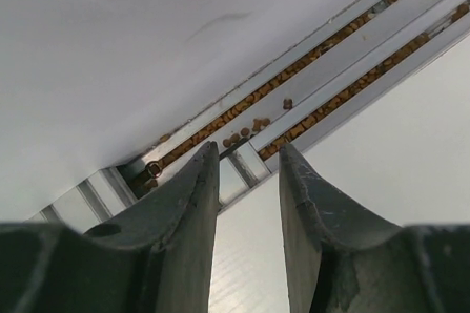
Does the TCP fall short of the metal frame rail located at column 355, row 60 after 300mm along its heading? No.
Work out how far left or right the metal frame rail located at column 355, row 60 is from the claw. Right 3.3in.
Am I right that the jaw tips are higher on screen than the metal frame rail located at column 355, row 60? No.
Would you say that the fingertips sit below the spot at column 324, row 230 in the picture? No.
